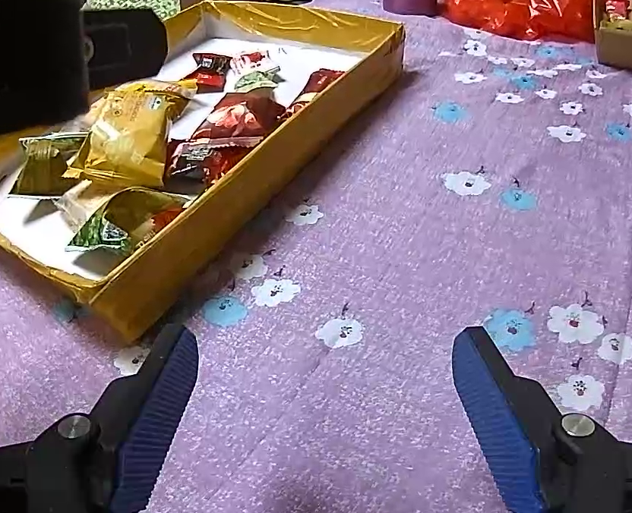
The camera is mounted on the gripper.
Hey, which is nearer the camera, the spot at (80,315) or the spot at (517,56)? That would be the spot at (80,315).
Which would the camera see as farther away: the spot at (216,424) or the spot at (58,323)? The spot at (58,323) lies farther out.
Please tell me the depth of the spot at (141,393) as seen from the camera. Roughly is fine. Approximately 8 cm.
